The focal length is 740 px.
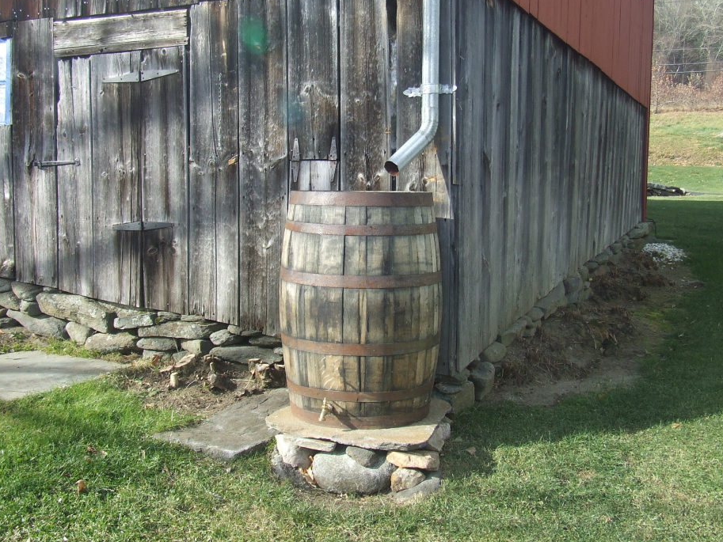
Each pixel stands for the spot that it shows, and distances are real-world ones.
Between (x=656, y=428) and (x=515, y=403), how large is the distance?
824 mm

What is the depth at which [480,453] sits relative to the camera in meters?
3.82

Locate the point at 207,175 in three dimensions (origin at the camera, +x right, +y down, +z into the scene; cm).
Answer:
(-99, -61, 468)

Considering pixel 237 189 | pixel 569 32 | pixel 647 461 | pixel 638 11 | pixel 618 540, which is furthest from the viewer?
pixel 638 11

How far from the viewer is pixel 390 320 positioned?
3482 mm

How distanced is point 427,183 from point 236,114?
1.33 metres

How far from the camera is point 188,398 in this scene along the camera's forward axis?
4.38 meters

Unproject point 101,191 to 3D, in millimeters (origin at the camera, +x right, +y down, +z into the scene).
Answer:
(-1799, -554, 5071)

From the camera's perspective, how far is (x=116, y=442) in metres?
3.65

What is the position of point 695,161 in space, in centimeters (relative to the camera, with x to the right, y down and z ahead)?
(1321, -432, 2927)

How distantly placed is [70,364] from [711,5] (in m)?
47.9

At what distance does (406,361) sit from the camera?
3565 mm

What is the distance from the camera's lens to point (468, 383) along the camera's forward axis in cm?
438

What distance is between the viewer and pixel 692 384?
517cm

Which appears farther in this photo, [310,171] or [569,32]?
[569,32]

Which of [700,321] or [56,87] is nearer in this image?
[56,87]

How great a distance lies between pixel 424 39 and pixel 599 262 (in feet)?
17.7

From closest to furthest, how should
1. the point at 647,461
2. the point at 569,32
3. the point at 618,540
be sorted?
the point at 618,540 < the point at 647,461 < the point at 569,32

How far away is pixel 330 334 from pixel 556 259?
355 cm

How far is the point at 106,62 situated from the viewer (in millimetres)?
4907

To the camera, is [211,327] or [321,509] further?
[211,327]

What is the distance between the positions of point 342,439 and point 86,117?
3012mm

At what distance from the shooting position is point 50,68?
5.16 meters
